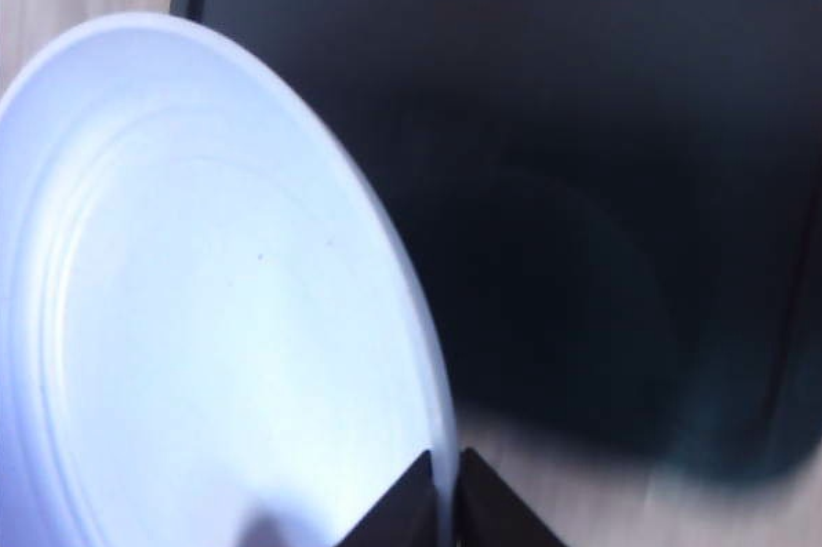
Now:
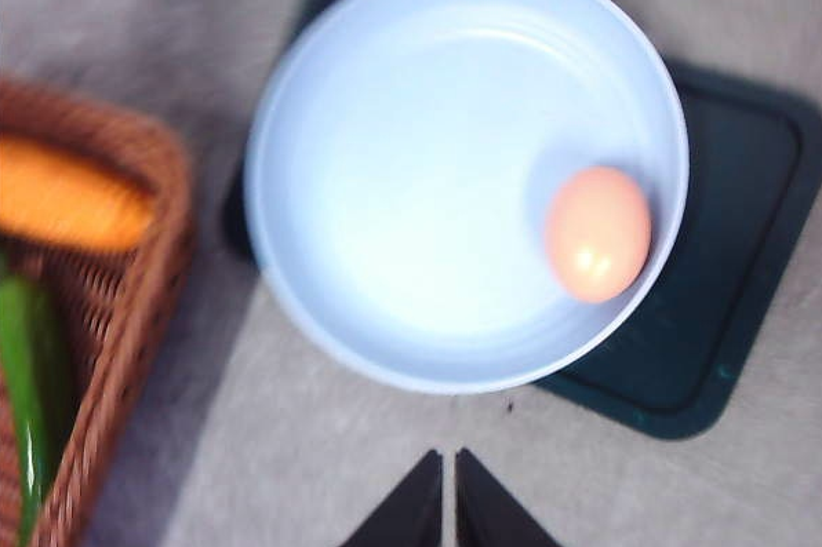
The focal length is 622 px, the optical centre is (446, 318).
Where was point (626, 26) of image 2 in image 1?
out of view
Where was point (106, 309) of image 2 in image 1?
hidden
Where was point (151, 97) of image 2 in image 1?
hidden
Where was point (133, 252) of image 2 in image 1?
hidden
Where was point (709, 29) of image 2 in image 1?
out of view
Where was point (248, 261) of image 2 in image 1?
hidden
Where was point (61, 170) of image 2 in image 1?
out of view
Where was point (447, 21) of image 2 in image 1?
out of view
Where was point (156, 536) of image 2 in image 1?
out of view
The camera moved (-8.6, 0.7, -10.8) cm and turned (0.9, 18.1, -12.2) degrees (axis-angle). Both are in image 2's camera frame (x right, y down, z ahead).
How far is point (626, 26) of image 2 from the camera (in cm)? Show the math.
Same point in image 1: out of view, so can't triangulate
Estimated depth ≈ 26.8 cm
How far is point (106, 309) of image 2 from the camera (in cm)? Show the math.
Same point in image 1: hidden, so can't triangulate
Estimated depth ≈ 33.8 cm
